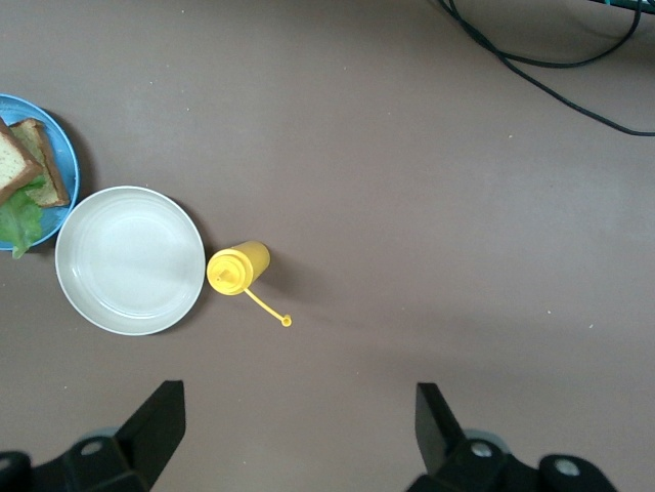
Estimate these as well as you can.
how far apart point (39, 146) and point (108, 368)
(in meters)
0.313 m.
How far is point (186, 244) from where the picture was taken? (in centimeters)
52.8 cm.
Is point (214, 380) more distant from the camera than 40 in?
No.
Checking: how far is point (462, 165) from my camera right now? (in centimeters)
52.5 cm.
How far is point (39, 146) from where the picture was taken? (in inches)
19.9 in.
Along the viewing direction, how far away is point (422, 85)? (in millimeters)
515 mm.
